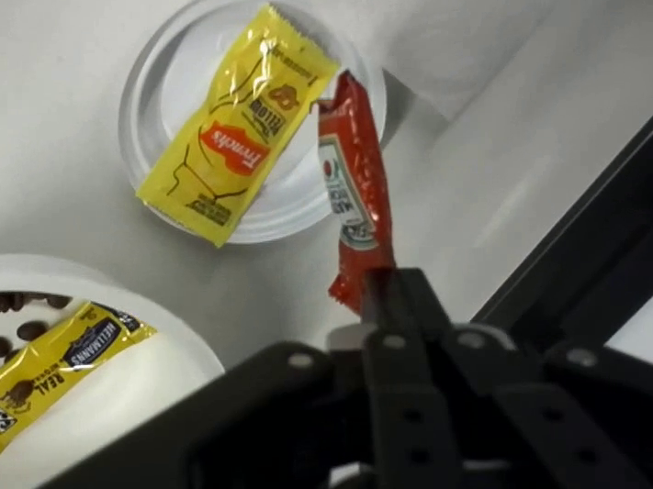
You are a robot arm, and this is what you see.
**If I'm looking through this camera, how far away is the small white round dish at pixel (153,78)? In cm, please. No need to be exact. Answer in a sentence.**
In camera coordinates, the small white round dish at pixel (153,78) has a depth of 21 cm.

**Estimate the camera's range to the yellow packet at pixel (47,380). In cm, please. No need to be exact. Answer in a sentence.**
The distance from the camera to the yellow packet at pixel (47,380) is 25 cm.

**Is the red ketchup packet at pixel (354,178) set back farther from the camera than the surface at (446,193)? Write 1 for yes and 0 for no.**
0

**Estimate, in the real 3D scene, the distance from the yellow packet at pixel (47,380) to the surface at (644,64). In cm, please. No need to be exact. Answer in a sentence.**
From the yellow packet at pixel (47,380) to the surface at (644,64) it is 27 cm.

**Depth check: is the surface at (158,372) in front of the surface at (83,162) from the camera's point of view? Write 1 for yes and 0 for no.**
0

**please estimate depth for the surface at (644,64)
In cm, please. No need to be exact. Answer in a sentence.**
Along the camera's viewing axis, the surface at (644,64) is 28 cm out.

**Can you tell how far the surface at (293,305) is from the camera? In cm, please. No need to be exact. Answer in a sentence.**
From where the picture was taken, the surface at (293,305) is about 30 cm away.

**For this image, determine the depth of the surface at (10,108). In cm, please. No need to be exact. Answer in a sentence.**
In this image, the depth of the surface at (10,108) is roughly 21 cm.

